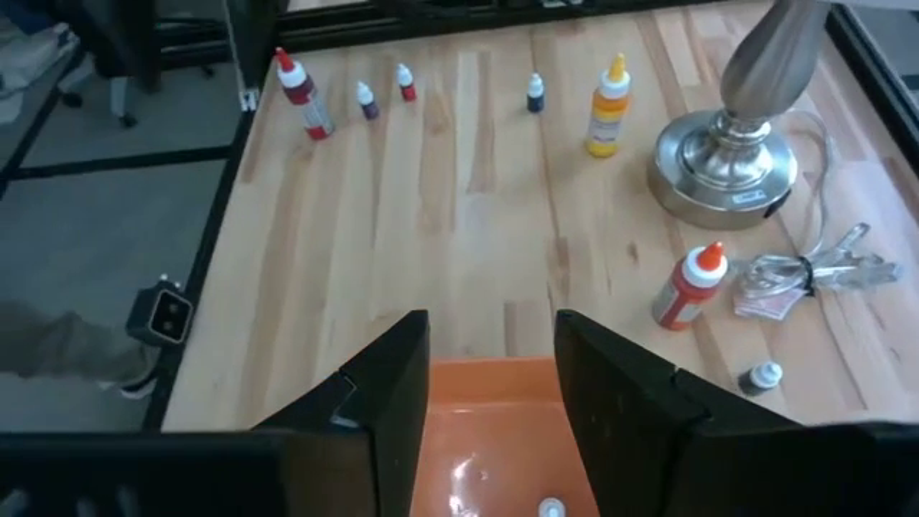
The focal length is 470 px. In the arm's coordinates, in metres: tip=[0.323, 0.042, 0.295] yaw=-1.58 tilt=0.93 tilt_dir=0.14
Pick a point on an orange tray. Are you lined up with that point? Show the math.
Orange tray: at (498, 461)
Where the gripper would land, going straight down: (545, 481)
Gap right in the image ≈ -0.035 m
Gap up in the image ≈ 0.016 m
Image right, in the arm's axes = (cos(yaw), sin(yaw)) = (cos(-1.58), sin(-1.58)) = (-0.009, -1.000)
Image up, in the arm's axes = (-sin(yaw), cos(yaw)) = (1.000, -0.009)
Move = gap right × image right + gap up × image up = -0.035 × (-0.009, -1.000) + 0.016 × (1.000, -0.009) = (0.016, 0.035) m
Goal = tip + move = (0.323, 0.042) + (0.016, 0.035) = (0.339, 0.077) m
Length of the move = √(0.016² + 0.035²) = 0.038 m
Lined up (within 0.02 m)? 0.038 ≥ 0.02, so no
